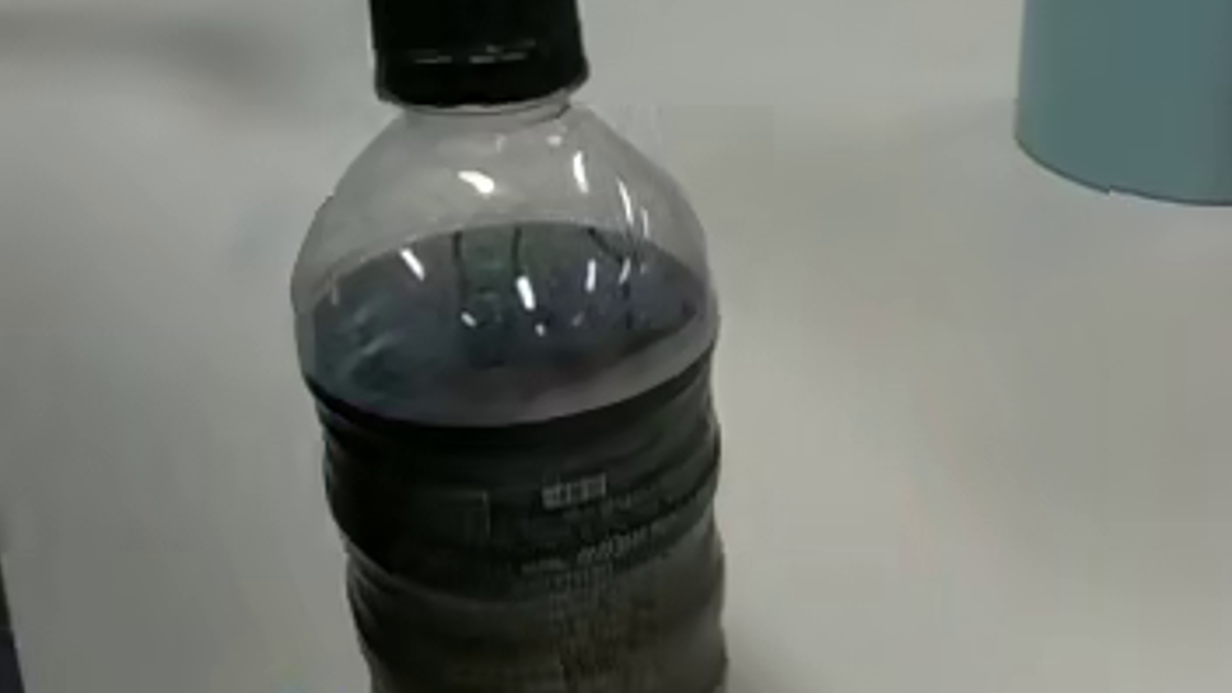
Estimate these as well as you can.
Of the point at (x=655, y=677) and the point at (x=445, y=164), the point at (x=445, y=164) is higher.
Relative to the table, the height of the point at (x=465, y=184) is 0.15 metres.
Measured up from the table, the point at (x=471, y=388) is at 0.12 metres.
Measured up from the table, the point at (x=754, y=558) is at 0.00 metres.
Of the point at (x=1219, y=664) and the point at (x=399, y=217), the point at (x=399, y=217) is higher.
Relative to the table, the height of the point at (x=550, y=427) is 0.12 metres.
